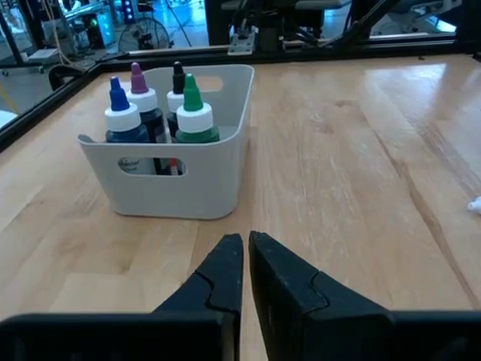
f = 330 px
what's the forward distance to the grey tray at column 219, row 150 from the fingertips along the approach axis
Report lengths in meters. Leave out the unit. 0.138
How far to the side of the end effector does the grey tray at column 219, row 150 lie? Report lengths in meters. 0.005 to the left
